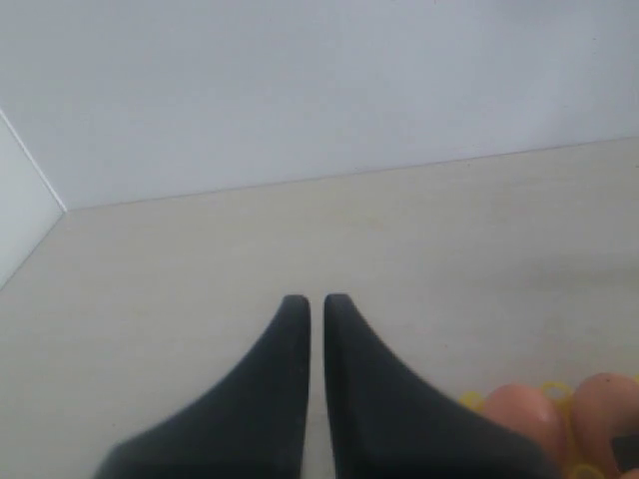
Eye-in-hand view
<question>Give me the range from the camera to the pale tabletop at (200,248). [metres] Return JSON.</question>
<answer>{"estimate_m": 0.536}</answer>
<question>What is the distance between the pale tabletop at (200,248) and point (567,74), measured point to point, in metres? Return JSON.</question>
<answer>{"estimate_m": 0.413}</answer>
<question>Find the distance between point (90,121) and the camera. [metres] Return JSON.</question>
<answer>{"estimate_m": 0.579}</answer>
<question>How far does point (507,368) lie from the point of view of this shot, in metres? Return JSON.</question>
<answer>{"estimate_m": 0.335}</answer>
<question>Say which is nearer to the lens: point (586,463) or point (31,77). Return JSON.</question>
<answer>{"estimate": "point (586,463)"}</answer>
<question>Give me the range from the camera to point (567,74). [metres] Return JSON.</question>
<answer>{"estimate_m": 0.483}</answer>
